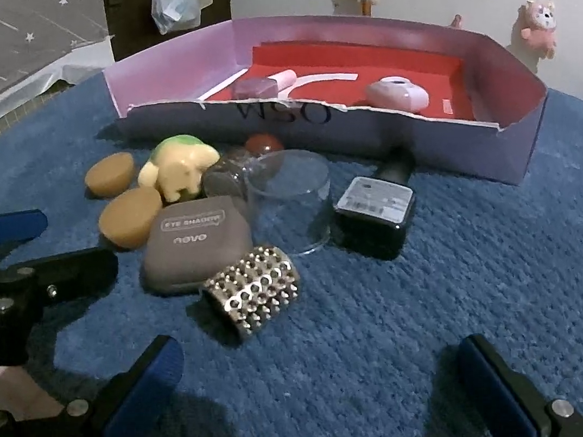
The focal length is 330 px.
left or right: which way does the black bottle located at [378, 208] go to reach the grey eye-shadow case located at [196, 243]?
left

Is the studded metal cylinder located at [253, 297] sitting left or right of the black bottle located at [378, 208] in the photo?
left

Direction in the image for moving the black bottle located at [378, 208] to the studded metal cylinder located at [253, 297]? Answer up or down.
down

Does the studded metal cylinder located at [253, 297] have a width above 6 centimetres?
nope

